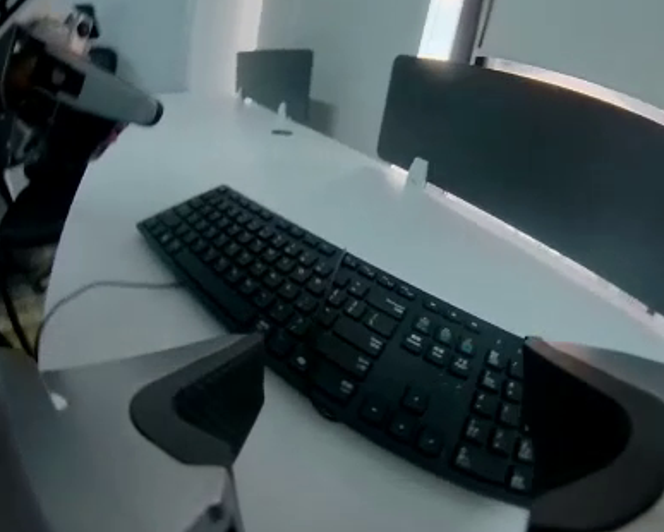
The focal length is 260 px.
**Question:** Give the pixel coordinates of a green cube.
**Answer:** I can't spot any green cube.

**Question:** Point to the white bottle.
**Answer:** I can't answer that: there isn't a white bottle in the photo.

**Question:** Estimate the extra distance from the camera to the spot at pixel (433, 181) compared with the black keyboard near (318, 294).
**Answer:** About 0.225 meters.

